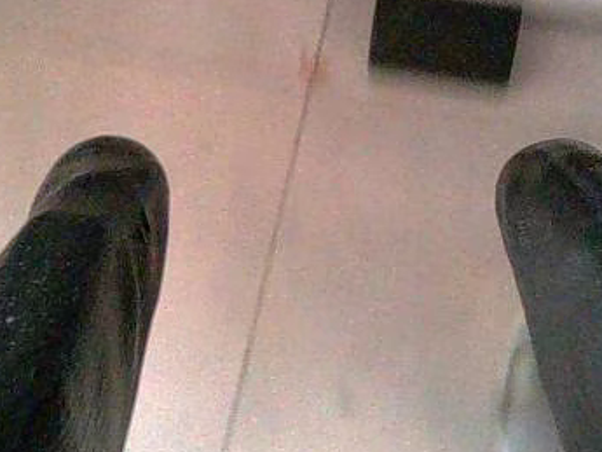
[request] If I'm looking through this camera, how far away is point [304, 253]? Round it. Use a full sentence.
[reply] In this image, the depth of point [304, 253] is roughly 58 cm.
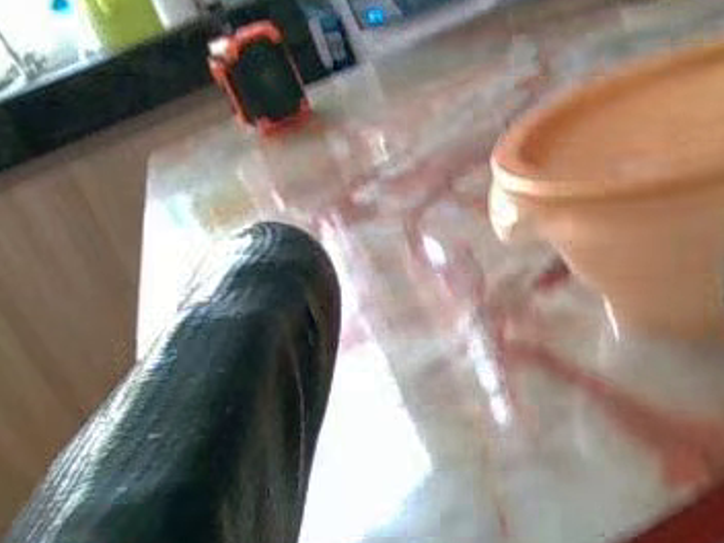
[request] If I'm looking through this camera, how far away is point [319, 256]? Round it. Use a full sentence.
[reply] In this image, the depth of point [319, 256] is roughly 10 cm.
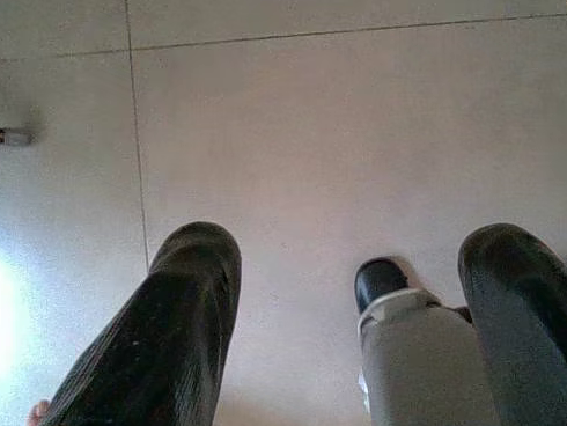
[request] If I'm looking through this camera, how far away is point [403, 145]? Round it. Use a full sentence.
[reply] In this image, the depth of point [403, 145] is roughly 61 cm.
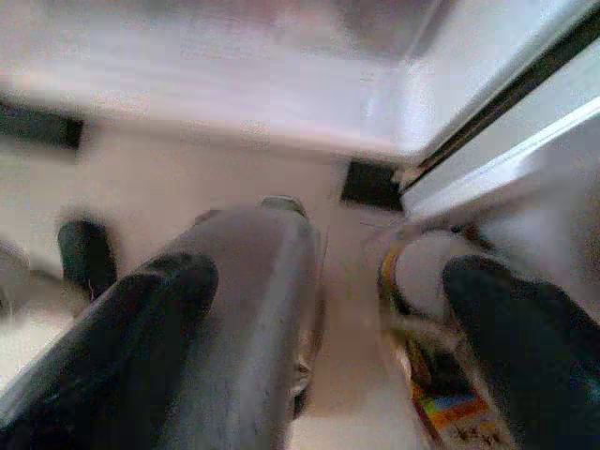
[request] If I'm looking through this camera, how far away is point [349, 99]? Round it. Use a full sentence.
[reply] In this image, the depth of point [349, 99] is roughly 48 cm.
